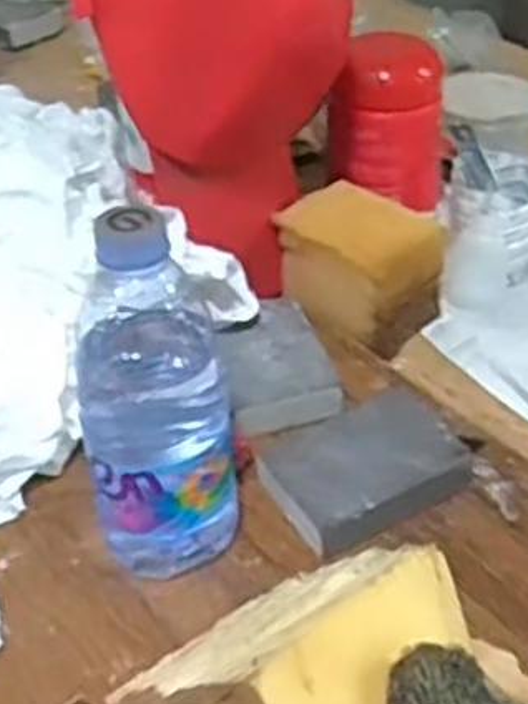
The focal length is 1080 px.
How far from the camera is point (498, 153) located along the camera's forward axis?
75.4 cm

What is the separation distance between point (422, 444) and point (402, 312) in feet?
0.400

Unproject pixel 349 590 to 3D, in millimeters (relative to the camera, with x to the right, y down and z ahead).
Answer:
(20, 56, 256)

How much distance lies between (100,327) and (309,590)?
9.78 inches

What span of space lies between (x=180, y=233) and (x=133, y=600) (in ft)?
0.695

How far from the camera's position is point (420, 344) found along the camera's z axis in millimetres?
704

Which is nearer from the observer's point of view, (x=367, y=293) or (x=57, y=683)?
(x=57, y=683)

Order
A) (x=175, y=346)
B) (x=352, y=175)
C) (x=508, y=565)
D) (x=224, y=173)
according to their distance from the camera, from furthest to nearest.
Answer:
(x=352, y=175) > (x=224, y=173) > (x=508, y=565) > (x=175, y=346)

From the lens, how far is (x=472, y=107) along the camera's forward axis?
2.665 ft

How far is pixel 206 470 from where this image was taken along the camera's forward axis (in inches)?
20.55

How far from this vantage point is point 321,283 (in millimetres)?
709

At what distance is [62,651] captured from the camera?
1.757 feet

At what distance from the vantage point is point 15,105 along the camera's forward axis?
680 mm

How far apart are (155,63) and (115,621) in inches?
11.40

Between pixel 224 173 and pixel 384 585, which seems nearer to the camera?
pixel 384 585

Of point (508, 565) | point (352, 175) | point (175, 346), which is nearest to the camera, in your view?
point (175, 346)

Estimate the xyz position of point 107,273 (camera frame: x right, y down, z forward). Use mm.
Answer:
(-68, -35, 477)

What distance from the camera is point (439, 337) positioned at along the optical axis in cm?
70.5

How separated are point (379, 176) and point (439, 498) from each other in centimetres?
26.2

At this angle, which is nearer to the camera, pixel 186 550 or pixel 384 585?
pixel 384 585

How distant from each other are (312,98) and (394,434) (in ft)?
0.659

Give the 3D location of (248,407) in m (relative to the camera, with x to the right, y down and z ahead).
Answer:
(-0.009, 0.032, 0.640)

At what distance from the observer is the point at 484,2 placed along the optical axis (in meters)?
1.727
